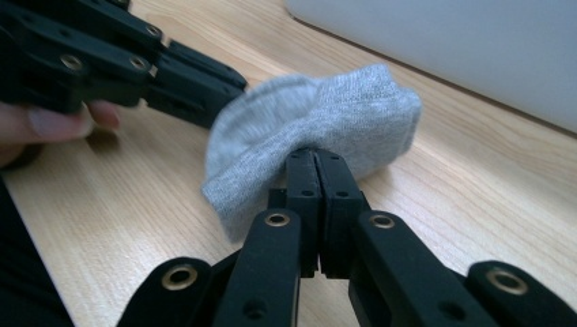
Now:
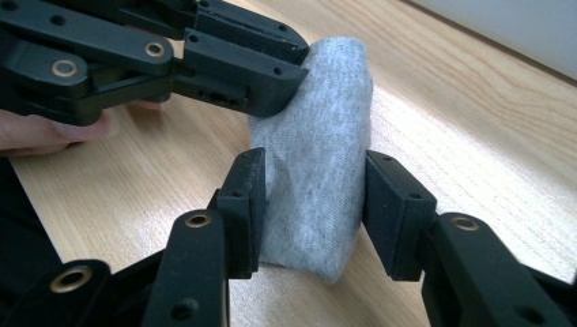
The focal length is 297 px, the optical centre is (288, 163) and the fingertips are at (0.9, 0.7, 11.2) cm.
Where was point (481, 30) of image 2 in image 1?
[482, 91]
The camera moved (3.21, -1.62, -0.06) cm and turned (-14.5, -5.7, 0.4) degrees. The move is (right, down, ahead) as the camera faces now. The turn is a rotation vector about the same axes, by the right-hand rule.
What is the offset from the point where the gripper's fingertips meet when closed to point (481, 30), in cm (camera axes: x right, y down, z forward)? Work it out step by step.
In image 1: (482, 91)
Lens distortion: small
Without the rotation = (482, 91) rotated by (14.5, 5.7, -0.4) degrees = (551, -8)
Parallax in x = 551 - 481 = 70 px
Pixels from centre = 551 - 288 = 263 px
Depth = (focal length × move right - pixels from centre × move ahead) / parallax = (297 × 3.21 - 263 × (-0.06)) / 70 = (953.37 - (-15.78)) / 70 = 969.15 / 70 = 13.8 cm
Right of the camera = (x - centre x) × depth / focal length = (481 - 288) × 13.8 / 297 = 9.0 cm
Down from the camera = (y - centre y) × depth / focal length = (30 - 163) × 13.8 / 297 = -6.2 cm
From the fingertips = (right, down, depth) - fingertips = (9.0, -6.2, 13.8) - (0.9, 0.7, 11.2) = (8.1, -6.9, 2.6) cm
If I closed now, would that point be between the fingertips? no
